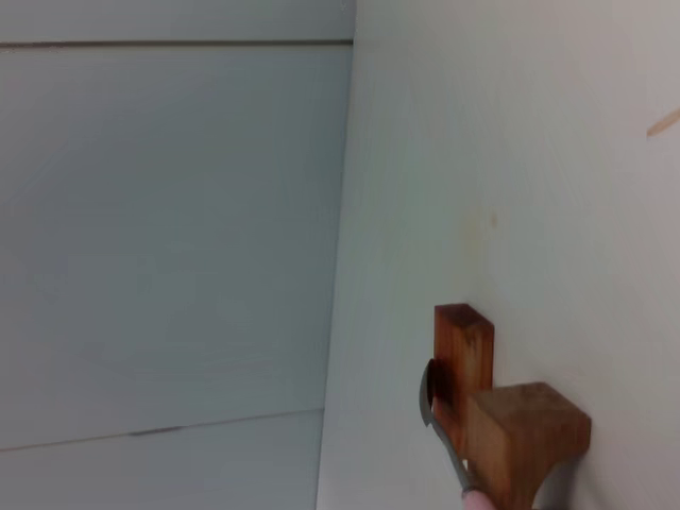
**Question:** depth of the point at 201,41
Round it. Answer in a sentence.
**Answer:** The distance from the camera to the point at 201,41 is 0.45 meters.

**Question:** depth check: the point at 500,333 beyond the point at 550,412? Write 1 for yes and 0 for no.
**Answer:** 1

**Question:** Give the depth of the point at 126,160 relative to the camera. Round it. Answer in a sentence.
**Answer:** From where the picture was taken, the point at 126,160 is about 0.49 meters away.

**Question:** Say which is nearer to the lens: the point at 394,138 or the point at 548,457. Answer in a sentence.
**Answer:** When the point at 394,138 and the point at 548,457 are compared by distance to the camera, the closer is the point at 548,457.

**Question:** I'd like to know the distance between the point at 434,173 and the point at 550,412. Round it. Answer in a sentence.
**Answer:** The actual distance between the point at 434,173 and the point at 550,412 is close to 0.15 meters.

